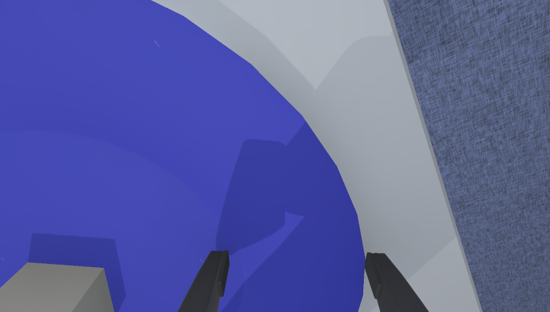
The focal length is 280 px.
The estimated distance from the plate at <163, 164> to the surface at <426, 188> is 11.2 cm.
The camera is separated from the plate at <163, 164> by 11.2 cm.
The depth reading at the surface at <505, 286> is 110.8 cm.
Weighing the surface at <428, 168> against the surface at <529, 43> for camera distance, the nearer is the surface at <428, 168>.
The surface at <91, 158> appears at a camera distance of 11.2 cm.
